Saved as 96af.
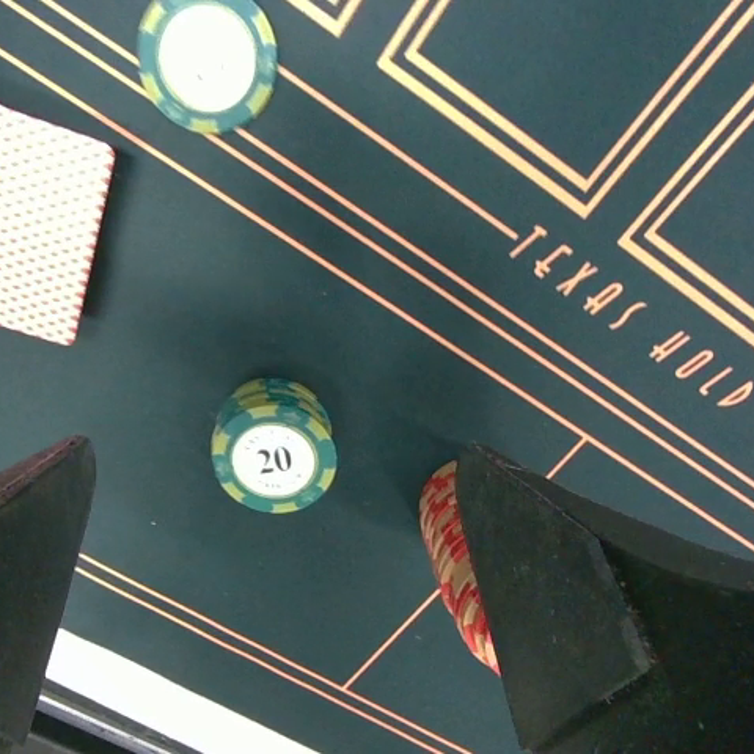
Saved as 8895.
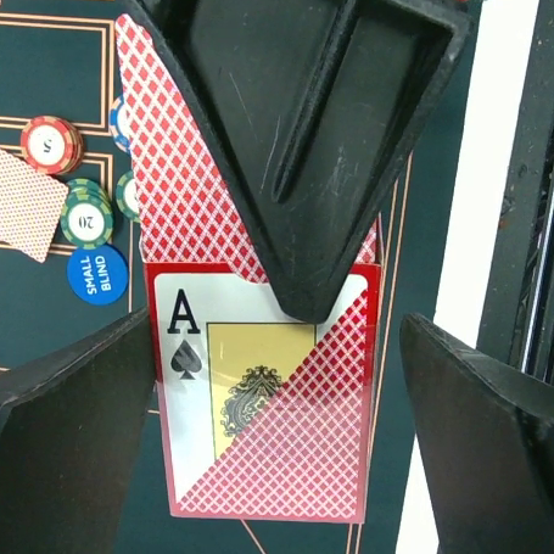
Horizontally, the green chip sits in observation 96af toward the left.
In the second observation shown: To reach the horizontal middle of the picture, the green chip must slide right.
